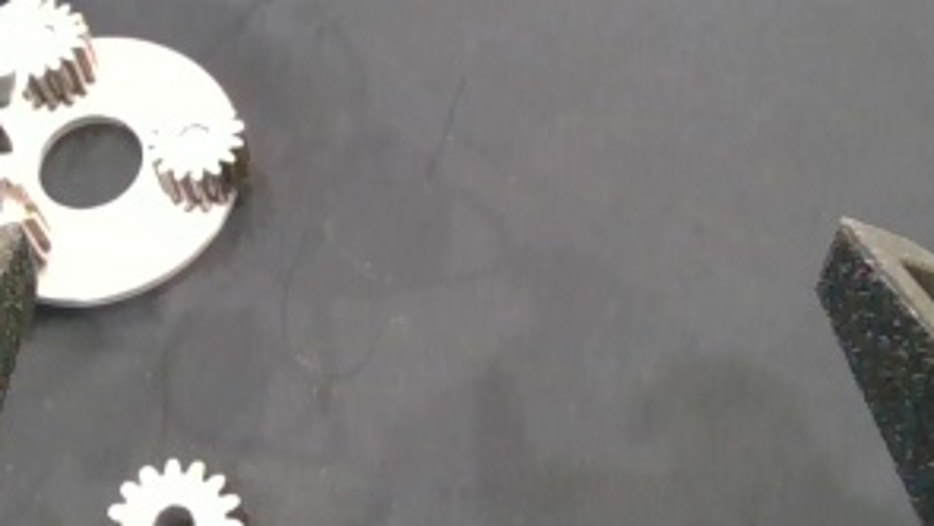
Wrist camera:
how wide the smaller gear seen at <197, 153> is? Tell me briefly.
Answer: About 39 mm.
How distant is the white disc seen at <134, 239> from the small ridged gear seen at <182, 524>? Tell me briefly.
Answer: Somewhere around 128 mm.
Estimate depth: the smaller gear seen at <197, 153>. Tell me briefly.
Answer: Estimated at 439 mm.
